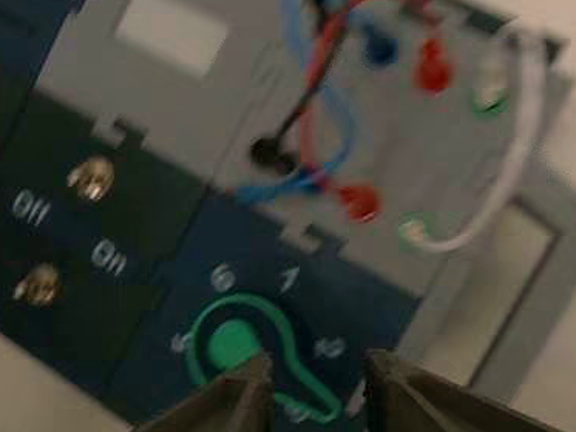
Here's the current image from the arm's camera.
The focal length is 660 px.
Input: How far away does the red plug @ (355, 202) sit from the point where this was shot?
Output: About 25.8 cm
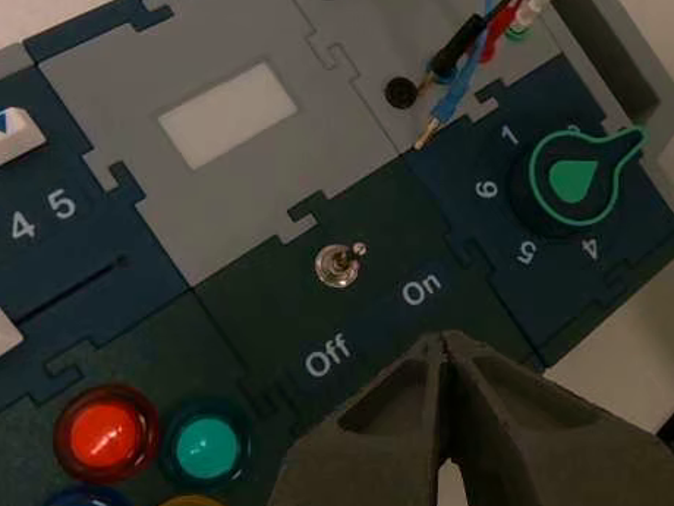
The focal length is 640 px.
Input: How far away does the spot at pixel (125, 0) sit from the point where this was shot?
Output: About 25.1 cm
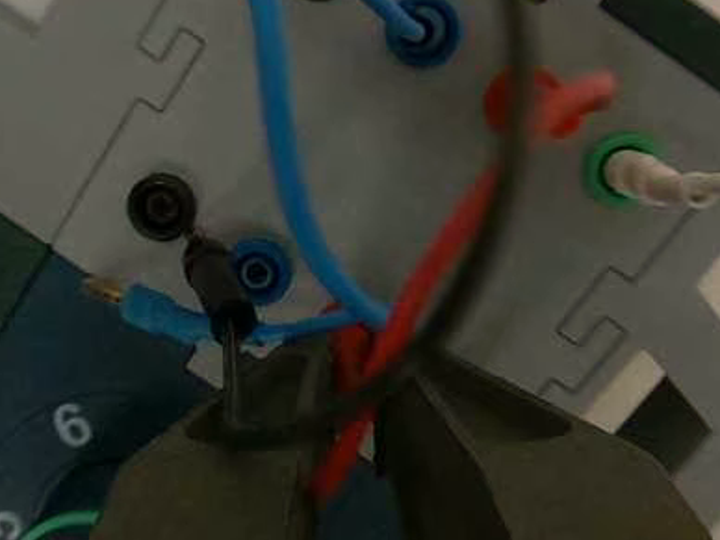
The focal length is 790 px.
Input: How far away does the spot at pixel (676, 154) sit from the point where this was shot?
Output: About 14.8 cm
